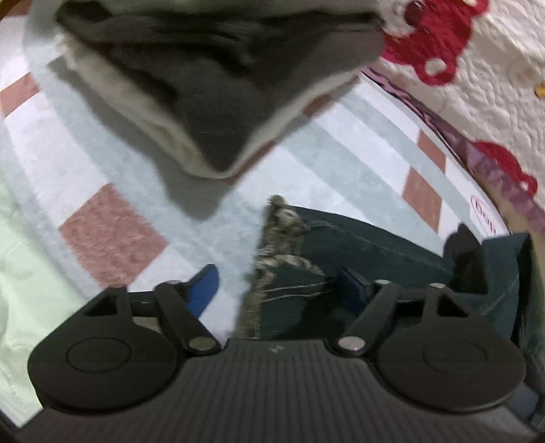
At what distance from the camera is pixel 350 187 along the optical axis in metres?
0.235

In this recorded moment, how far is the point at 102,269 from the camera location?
0.127m

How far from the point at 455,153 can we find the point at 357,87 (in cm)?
22.8

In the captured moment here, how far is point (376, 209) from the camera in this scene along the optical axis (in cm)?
23.3

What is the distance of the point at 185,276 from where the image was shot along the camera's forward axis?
0.482 feet

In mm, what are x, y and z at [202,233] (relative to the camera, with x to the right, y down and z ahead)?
(-49, 16, 164)

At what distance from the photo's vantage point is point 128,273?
13.3 centimetres

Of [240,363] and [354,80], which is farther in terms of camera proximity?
[354,80]

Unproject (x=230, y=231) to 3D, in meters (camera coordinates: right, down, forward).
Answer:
(-0.031, 0.015, 0.173)

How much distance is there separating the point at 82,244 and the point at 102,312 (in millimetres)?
82

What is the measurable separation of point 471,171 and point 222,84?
47.5 cm

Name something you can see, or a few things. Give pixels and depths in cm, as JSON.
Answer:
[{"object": "checked bed sheet", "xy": [112, 234], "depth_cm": 13.9}]

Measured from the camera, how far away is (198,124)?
111 millimetres

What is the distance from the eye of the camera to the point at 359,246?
173 mm

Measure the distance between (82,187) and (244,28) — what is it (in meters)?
0.150

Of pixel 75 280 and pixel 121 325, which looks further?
pixel 75 280

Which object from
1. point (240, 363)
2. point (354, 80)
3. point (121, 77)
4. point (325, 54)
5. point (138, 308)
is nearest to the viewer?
point (240, 363)

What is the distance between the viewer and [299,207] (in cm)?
18.5
